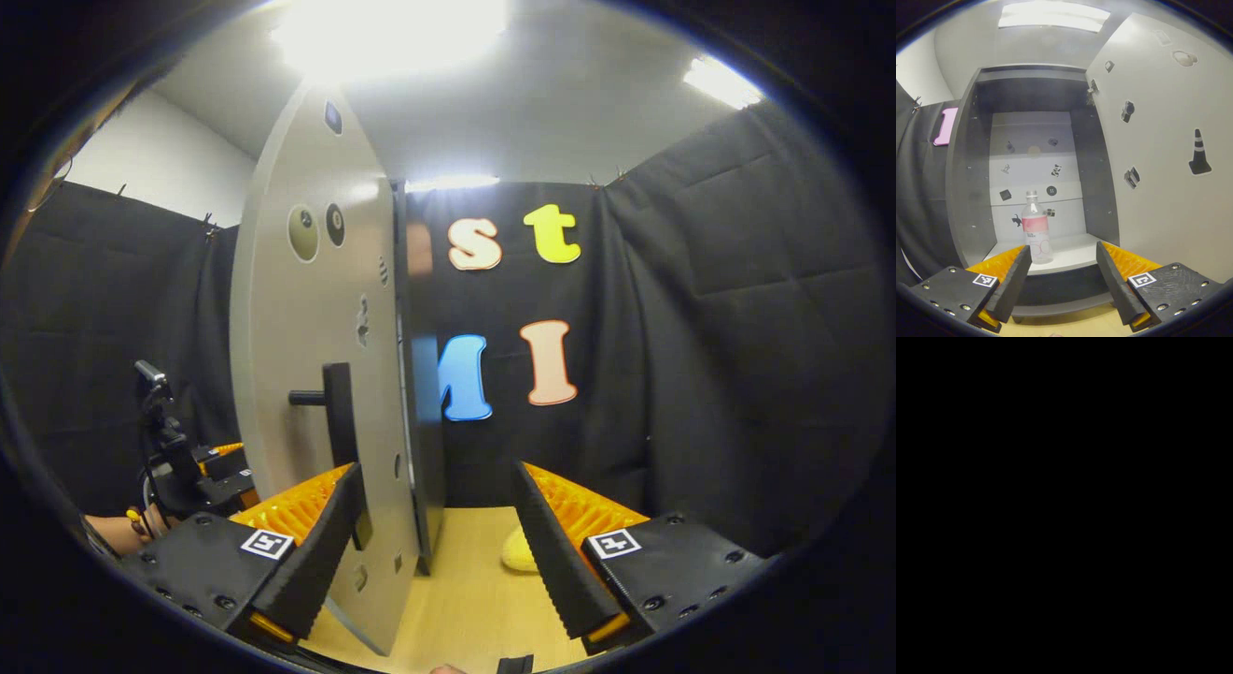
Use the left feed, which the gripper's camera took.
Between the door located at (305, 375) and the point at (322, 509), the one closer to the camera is the point at (322, 509).
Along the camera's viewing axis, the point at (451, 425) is 35.7 in out.
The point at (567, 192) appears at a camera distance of 37.5 in.
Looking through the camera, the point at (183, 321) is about 30.3 in away.
